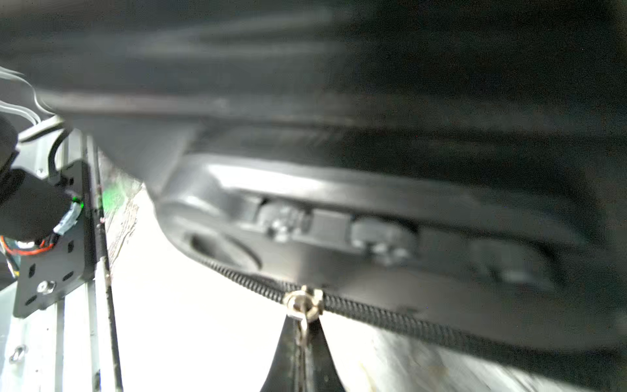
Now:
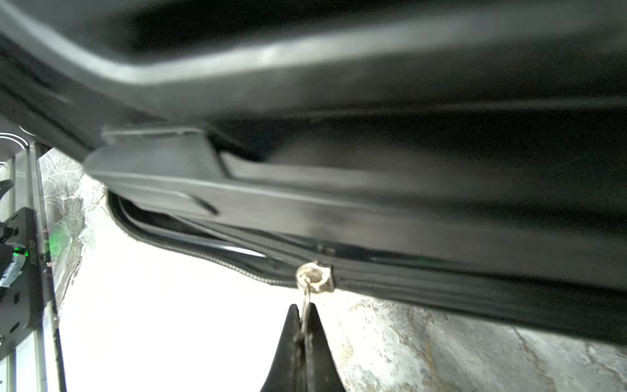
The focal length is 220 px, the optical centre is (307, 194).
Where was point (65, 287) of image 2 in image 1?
[119, 245]
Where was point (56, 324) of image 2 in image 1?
[108, 281]
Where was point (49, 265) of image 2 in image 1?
[102, 220]
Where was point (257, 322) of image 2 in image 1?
[331, 318]
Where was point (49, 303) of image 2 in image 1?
[102, 258]
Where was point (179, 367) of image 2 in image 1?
[244, 349]
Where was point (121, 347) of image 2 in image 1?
[180, 317]
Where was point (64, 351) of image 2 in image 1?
[115, 309]
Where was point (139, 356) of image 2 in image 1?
[199, 330]
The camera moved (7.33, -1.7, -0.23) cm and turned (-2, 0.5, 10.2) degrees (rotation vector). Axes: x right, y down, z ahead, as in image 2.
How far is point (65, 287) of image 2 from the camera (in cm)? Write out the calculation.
In image 1: (119, 245)
Lens distortion: small
Without the rotation = (119, 245) rotated by (2, -0.5, -10.2) degrees = (129, 270)
Disparity in x = 129 - 65 = 64 px
Pixels from centre = 129 - 307 = -178 px
Depth = (focal length * move right - pixels from centre * move ahead) / disparity = (220 * 7.33 - (-178) * (-0.23)) / 64 = (1612.6 - 40.94) / 64 = 1571.66 / 64 = 24.6 cm
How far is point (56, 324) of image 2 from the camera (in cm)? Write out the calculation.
In image 1: (108, 281)
Lens distortion: small, but non-square pixels can throw off triangulation
Depth: about 22.9 cm
